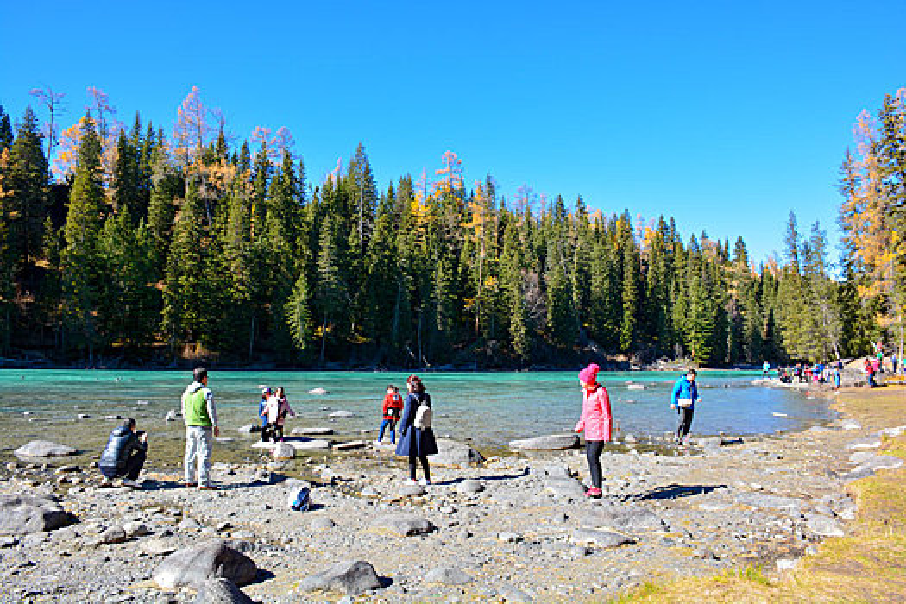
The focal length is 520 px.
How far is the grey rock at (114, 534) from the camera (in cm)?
693.2
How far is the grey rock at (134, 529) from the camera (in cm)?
730.9
